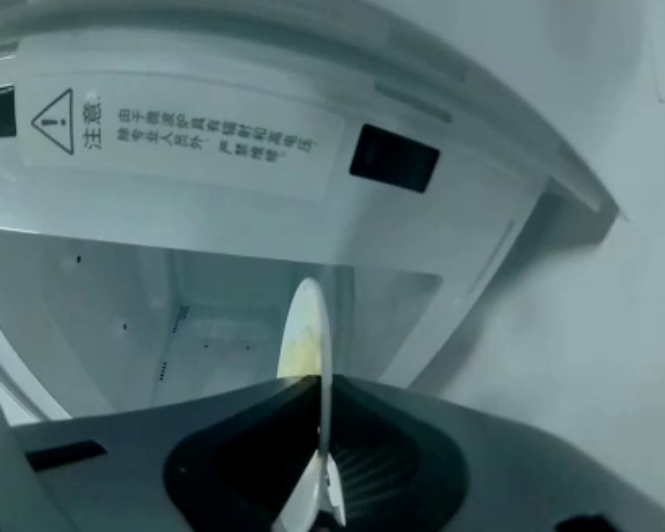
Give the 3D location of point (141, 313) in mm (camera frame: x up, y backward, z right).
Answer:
(-58, -246, -227)

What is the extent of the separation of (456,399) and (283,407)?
0.337ft

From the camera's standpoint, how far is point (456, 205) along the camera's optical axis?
0.07 m

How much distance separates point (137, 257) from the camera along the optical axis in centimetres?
22.3

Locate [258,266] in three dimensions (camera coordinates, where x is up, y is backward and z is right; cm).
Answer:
(-0.1, -35.0, -10.8)

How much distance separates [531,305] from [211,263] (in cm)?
35.5

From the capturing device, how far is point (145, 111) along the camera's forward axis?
3.5 centimetres

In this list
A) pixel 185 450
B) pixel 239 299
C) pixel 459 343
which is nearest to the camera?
pixel 185 450

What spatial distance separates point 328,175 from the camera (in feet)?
0.17

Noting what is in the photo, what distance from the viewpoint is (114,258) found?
0.18 metres

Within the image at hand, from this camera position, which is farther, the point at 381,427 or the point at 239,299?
the point at 239,299

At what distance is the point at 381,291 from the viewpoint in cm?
12.3

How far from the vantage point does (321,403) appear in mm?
99

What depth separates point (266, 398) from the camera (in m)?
0.08

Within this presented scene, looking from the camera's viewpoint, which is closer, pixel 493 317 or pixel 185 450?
pixel 185 450

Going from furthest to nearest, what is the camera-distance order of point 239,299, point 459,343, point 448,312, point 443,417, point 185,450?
point 239,299, point 459,343, point 448,312, point 443,417, point 185,450

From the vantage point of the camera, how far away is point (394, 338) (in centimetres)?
11.6

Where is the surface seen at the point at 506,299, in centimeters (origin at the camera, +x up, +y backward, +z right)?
(-1.6, -10.1, 8.2)

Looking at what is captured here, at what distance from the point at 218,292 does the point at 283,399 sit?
1.083 ft

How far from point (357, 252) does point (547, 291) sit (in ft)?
0.28

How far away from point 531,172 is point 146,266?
1.108 feet

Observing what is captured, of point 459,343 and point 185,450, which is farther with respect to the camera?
point 459,343

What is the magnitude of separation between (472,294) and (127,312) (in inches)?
12.06
